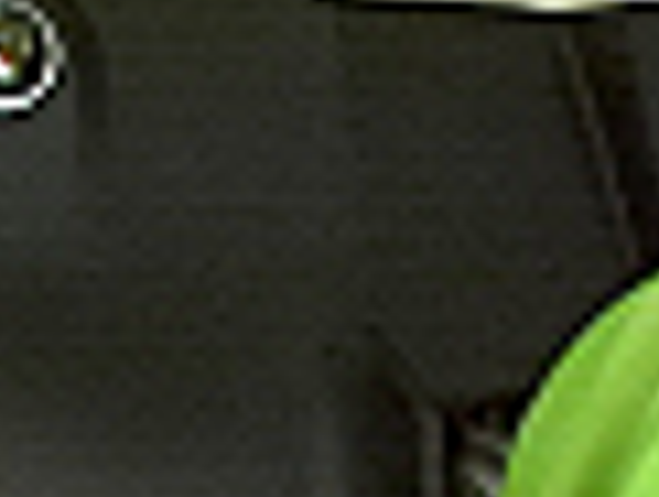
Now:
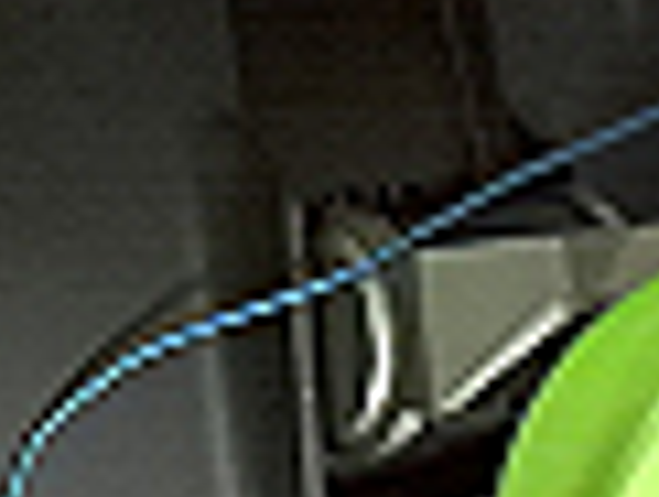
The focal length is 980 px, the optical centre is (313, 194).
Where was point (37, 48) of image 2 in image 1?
[150, 252]
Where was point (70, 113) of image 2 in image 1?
[182, 323]
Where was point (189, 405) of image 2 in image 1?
out of view
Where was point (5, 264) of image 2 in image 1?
out of view
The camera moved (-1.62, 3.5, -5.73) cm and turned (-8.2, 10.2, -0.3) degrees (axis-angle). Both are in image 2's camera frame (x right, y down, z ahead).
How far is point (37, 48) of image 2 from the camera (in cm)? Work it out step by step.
Same point in image 1: (150, 252)
Lens distortion: small
Without the rotation = (150, 252) rotated by (8.2, -10.2, 0.3) degrees = (-38, 109)
Disparity in x = -38 − 37 = -75 px
Pixels from centre = -38 − 313 = -351 px
Depth = (focal length × move right − pixels from centre × move ahead) / disparity = (980 × (-1.62) − (-351) × (-5.73)) / (-75) = (-1587.6 − 2011.23) / (-75) = -3598.83 / (-75) = 48.0 cm
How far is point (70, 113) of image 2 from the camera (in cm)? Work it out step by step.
Same point in image 1: (182, 323)
Lens distortion: small
Without the rotation = (182, 323) rotated by (8.2, -10.2, 0.3) degrees = (-1, 183)
Disparity in x = -1 − 70 = -71 px
Pixels from centre = -1 − 313 = -314 px
Depth = (focal length × move right − pixels from centre × move ahead) / disparity = (980 × (-1.62) − (-314) × (-5.73)) / (-71) = (-1587.6 − 1799.22) / (-71) = -3386.82 / (-71) = 47.7 cm
